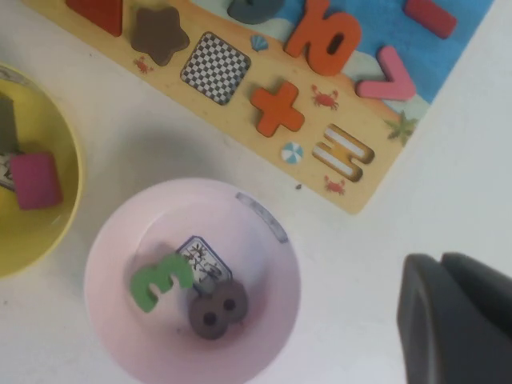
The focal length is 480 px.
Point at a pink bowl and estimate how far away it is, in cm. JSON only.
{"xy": [264, 241], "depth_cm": 31.3}
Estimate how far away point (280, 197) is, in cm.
32.0
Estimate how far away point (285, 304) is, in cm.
29.6
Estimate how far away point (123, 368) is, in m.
0.276
